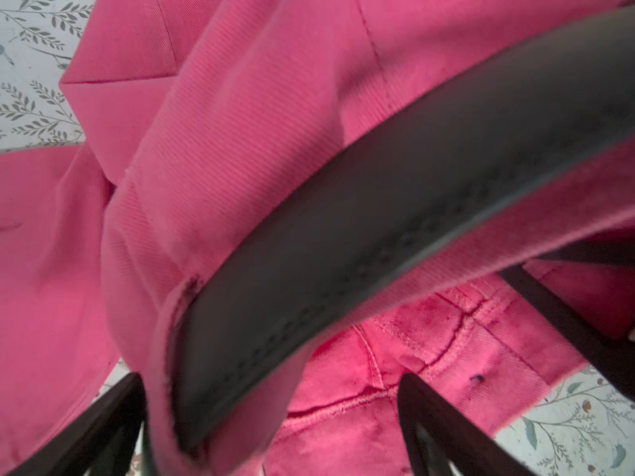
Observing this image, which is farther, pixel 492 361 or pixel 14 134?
pixel 14 134

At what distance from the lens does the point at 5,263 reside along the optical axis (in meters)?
0.185

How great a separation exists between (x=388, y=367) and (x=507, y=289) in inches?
3.20

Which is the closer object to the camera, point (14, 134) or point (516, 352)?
point (516, 352)

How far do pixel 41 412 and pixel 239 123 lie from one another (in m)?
0.281

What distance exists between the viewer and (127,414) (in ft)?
0.242

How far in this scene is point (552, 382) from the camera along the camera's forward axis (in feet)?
0.553

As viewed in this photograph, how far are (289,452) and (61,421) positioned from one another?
0.622 ft

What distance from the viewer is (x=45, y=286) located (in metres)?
0.191

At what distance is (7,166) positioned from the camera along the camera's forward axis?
0.622 ft

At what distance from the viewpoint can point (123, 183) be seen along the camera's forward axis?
96 mm

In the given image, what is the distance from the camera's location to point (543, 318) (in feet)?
0.541

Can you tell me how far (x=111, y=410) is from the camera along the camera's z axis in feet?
0.218

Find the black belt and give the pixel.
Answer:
[385,231]

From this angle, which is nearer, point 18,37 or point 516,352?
point 516,352

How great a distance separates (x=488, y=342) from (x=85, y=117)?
29.6 centimetres

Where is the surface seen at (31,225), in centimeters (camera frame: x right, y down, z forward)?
(-24.8, -1.0, 19.5)

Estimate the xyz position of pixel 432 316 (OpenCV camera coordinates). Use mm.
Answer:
(69, 46, 181)
